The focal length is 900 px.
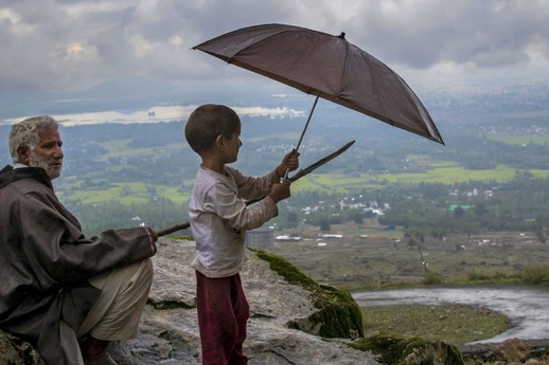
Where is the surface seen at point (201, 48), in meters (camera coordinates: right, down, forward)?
(-0.56, -1.04, 6.93)

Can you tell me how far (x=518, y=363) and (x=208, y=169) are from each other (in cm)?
1243

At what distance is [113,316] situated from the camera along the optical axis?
271 inches

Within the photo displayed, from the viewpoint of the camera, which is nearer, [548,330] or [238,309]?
[238,309]

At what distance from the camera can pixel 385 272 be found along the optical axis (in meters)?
63.7

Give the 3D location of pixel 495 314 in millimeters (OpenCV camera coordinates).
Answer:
(5810, 3485, 24000)

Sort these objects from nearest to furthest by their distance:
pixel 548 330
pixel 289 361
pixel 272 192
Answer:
pixel 272 192, pixel 289 361, pixel 548 330

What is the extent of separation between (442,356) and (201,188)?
3544 mm

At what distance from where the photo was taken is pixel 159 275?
1139cm

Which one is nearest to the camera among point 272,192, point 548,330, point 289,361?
point 272,192

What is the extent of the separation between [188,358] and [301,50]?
3.30 meters

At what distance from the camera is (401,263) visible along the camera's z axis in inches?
2873

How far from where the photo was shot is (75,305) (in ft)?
22.2

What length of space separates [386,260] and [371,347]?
2692 inches

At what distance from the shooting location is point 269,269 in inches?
468

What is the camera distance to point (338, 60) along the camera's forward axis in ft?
21.7

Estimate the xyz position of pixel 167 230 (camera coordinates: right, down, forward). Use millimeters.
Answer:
(-835, 373, 7069)

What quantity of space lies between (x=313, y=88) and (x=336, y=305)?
17.4 feet

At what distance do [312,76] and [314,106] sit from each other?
0.97ft

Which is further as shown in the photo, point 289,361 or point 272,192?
point 289,361

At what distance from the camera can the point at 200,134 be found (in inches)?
252

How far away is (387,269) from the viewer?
221 feet
